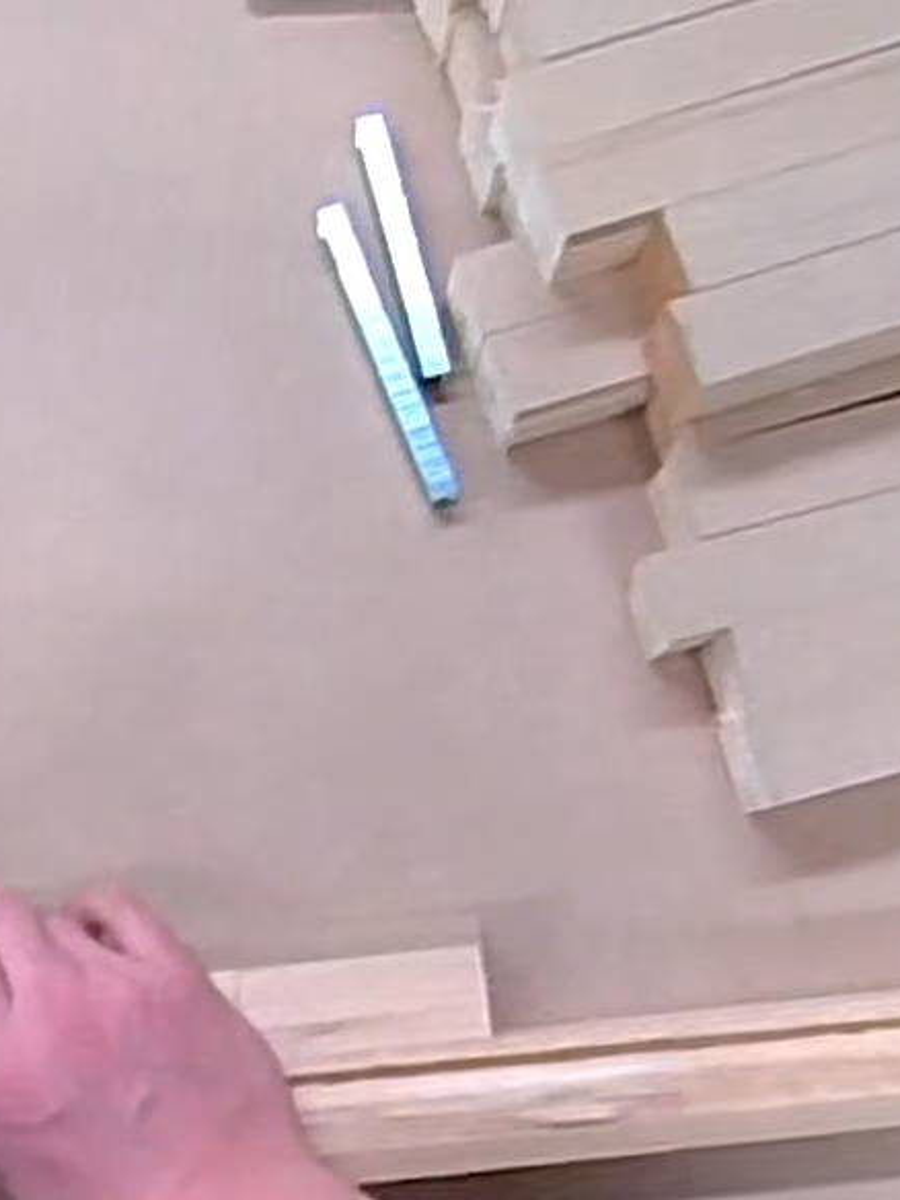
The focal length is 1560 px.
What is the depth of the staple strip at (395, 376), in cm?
58.1
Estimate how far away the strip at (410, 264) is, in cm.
59.2
